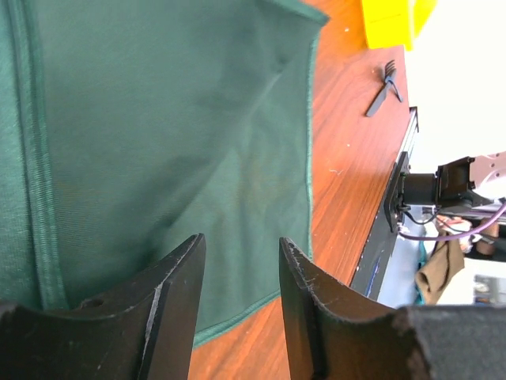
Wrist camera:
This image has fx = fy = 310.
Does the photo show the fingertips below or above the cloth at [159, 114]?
below

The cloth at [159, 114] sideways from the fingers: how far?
4.2 cm left

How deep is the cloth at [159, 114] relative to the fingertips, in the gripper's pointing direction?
roughly 5.4 cm

